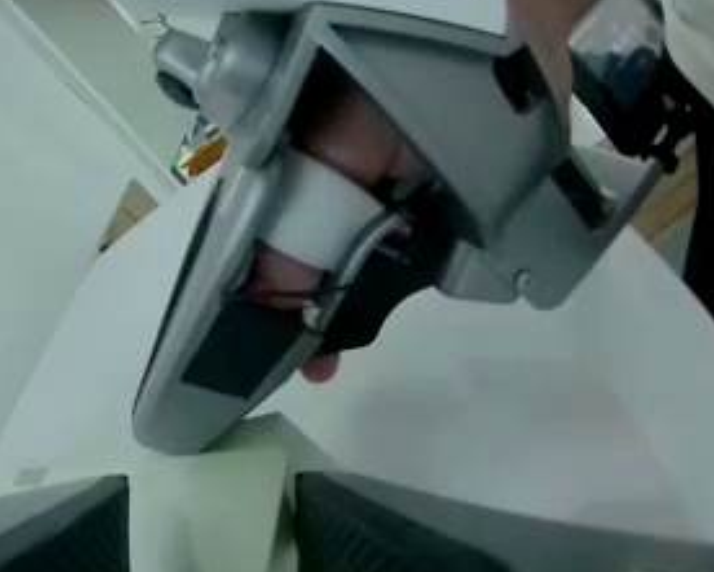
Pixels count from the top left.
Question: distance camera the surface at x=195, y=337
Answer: That's 0.102 m.

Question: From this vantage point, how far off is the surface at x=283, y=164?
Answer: Close to 0.100 m.

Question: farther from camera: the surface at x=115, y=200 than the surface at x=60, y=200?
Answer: Yes

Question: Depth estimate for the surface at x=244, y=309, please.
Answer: I'd estimate 0.103 m.

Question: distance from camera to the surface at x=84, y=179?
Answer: About 0.944 m from the camera.

